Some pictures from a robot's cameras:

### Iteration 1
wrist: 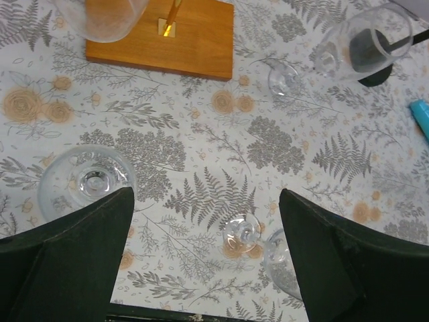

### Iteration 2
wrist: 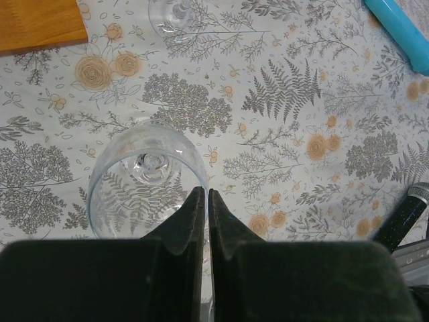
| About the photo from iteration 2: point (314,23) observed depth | 424 millimeters. |
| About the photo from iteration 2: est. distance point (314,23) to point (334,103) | 136 millimeters. |
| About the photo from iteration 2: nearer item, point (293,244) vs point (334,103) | Point (293,244). |
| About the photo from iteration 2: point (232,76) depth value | 379 millimeters. |
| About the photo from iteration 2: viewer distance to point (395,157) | 551 millimeters. |
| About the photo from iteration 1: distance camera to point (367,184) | 543 millimeters. |
